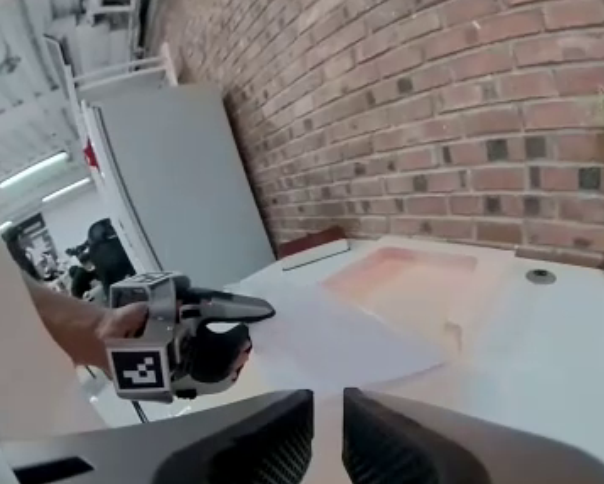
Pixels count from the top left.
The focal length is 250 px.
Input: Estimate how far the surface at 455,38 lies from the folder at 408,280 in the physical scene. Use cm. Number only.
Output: 53.9
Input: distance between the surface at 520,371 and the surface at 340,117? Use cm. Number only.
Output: 76.2
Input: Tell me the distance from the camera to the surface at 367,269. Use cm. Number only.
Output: 58.8
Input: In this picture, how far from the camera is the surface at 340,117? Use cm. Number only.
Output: 74.5
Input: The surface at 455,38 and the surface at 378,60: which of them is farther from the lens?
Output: surface at 378,60
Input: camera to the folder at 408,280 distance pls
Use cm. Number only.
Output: 53.2
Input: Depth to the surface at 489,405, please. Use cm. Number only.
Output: 22.1
